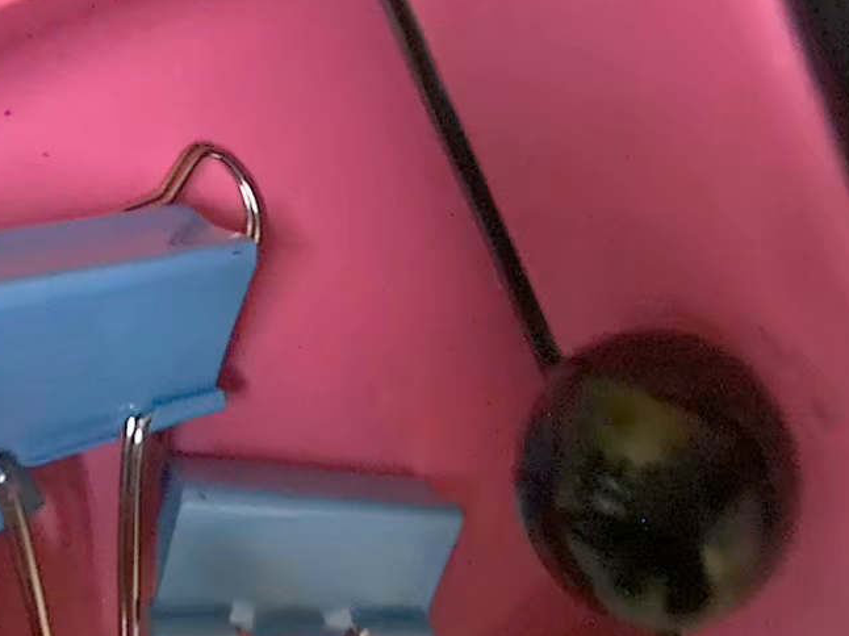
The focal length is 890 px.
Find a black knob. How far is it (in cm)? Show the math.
Pixel: (660, 455)
Endpoints: (597, 606), (718, 350)
Size in the image = sqrt((718 - 597)**2 + (606 - 350)**2) = 283 px
Real size ~ 2.9 cm
Depth = focal length * real size / size in the image = 890 * 2.9 / 283 = 9.1 cm
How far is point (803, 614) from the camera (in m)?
0.107
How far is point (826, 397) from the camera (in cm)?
9.0
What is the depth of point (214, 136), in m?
0.162
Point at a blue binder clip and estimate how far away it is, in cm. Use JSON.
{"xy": [292, 553], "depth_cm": 15.2}
